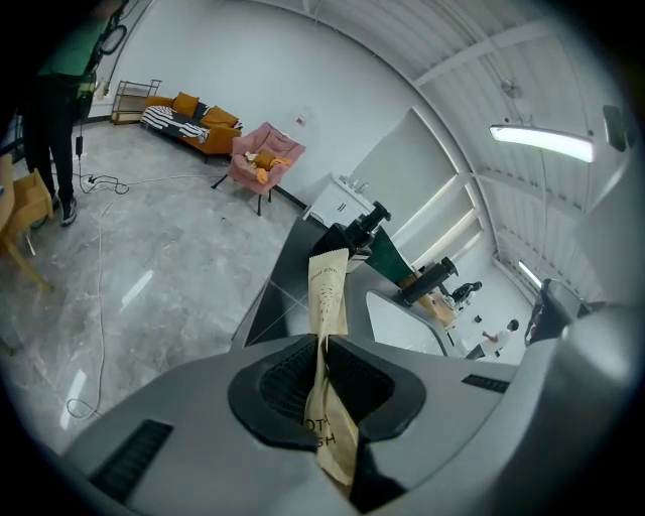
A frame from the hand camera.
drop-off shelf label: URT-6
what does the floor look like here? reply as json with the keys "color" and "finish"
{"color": "grey", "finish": "shiny, marble-look"}
Estimate the camera's range to the pink armchair at <264, 161>. (in m) Answer in JSON.
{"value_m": 1.43}
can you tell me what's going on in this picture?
a gripper holds a slim paper packet near a dark countertop, with seating and a few people in the big room behind it.
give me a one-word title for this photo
gripping
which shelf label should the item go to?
shelf URT-6
